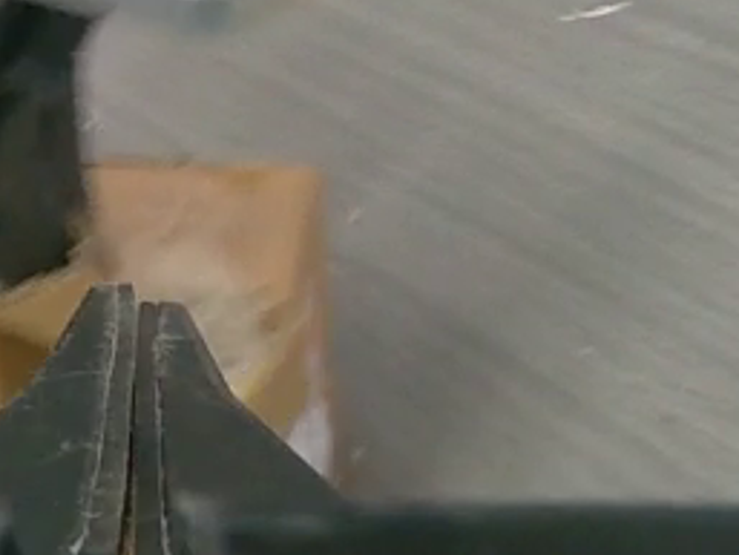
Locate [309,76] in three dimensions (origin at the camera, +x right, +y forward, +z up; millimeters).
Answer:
(-26, 483, 86)

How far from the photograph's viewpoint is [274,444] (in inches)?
3.71

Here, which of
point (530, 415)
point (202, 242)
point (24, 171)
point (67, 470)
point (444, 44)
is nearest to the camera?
point (67, 470)

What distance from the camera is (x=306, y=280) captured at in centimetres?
29.0

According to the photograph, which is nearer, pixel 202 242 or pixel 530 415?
pixel 202 242

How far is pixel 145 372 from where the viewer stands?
0.359 feet

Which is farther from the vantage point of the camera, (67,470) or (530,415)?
(530,415)

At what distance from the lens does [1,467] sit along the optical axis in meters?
0.084

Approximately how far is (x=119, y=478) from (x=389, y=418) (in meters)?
0.328

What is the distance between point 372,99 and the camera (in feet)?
1.544

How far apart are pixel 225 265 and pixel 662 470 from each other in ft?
0.574

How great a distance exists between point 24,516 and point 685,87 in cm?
40.4

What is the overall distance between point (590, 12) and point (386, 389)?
0.175 m

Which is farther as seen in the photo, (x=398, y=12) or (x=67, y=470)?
(x=398, y=12)

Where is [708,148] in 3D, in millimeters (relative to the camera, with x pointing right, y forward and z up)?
(119, 431, 47)

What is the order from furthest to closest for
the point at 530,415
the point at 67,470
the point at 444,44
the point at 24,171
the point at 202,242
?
the point at 444,44 → the point at 530,415 → the point at 202,242 → the point at 24,171 → the point at 67,470

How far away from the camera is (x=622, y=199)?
1.405 feet

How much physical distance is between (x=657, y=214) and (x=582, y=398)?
74 mm

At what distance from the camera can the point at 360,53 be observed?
1.585 feet

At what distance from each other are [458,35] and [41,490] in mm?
417

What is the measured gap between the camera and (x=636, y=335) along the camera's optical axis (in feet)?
1.329

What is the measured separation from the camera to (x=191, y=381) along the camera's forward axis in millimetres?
108

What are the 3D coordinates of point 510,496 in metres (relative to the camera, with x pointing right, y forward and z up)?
(0.044, 0.390, -0.071)
